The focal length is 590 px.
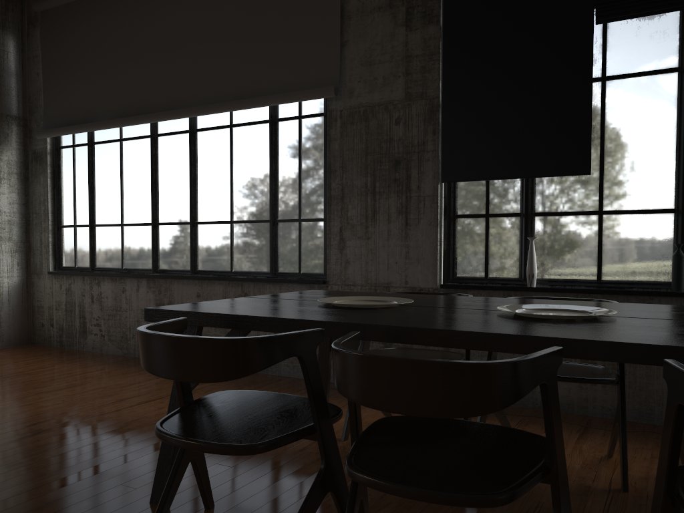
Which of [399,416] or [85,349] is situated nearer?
[399,416]

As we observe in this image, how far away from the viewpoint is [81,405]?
4932mm

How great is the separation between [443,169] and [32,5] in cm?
597

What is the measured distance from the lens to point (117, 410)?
4.77 m

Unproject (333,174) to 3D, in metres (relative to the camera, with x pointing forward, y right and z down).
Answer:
(5.69, -0.08, -0.97)

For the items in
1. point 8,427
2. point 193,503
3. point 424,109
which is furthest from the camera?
point 424,109

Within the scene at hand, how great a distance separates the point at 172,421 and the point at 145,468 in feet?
4.03

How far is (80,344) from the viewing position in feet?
24.9

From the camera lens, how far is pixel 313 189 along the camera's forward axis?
5.93 meters

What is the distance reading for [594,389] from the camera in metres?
4.62

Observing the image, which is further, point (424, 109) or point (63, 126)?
point (63, 126)

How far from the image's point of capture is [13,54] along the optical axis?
25.5ft

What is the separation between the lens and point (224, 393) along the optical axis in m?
2.87

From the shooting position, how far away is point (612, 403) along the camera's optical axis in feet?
15.0

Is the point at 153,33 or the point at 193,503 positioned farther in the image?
the point at 153,33

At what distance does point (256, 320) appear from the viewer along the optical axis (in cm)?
267

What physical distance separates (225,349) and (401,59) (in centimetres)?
401

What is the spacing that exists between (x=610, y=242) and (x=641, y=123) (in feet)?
3.02

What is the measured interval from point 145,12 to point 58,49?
158 centimetres

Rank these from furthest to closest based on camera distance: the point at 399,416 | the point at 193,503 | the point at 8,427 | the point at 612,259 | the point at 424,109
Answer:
the point at 424,109, the point at 612,259, the point at 8,427, the point at 193,503, the point at 399,416

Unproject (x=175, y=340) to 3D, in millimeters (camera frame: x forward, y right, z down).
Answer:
(2152, -606, 235)

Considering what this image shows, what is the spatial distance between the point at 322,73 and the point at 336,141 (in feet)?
2.17

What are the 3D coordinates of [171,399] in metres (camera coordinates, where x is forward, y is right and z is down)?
(3.03, -0.87, 0.63)
